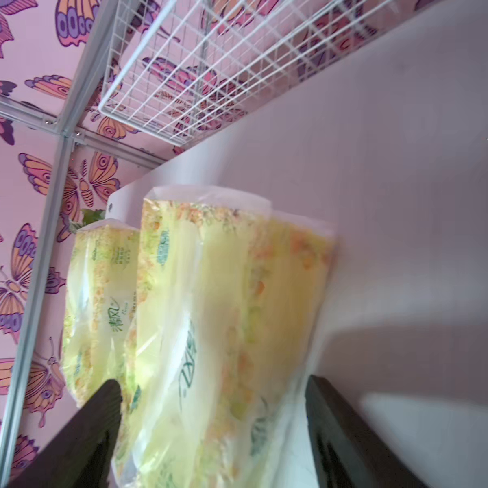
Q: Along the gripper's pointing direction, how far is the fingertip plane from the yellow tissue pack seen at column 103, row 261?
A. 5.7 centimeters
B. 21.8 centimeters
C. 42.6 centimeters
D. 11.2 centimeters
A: D. 11.2 centimeters
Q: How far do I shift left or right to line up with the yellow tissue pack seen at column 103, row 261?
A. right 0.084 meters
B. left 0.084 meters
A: B. left 0.084 meters
